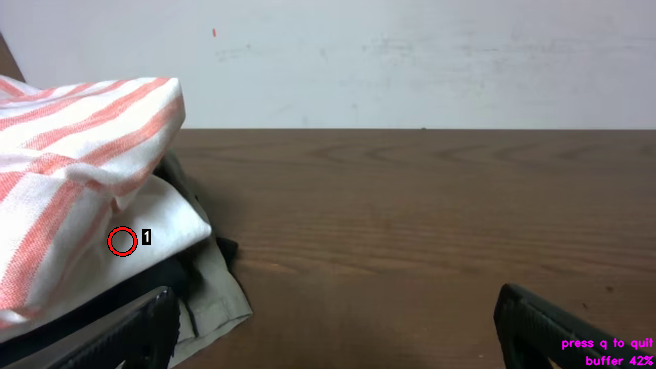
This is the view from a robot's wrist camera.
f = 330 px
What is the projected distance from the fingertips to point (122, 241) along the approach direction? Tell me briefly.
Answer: 94 millimeters forward.
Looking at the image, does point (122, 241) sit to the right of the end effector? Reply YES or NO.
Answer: NO
